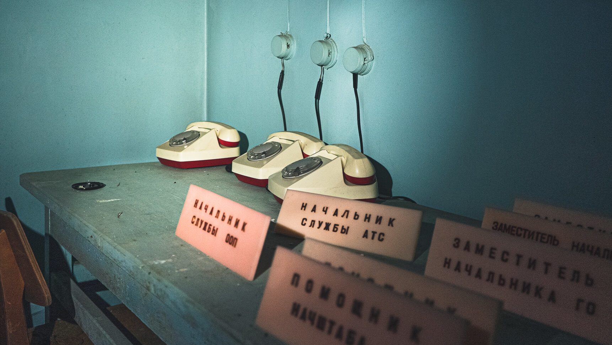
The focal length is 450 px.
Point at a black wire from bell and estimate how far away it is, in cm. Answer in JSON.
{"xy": [358, 109], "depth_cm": 101.6}
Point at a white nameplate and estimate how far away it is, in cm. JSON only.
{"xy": [535, 280], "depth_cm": 52.1}
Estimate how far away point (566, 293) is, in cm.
50.7
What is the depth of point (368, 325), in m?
0.441
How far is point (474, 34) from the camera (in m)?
0.830
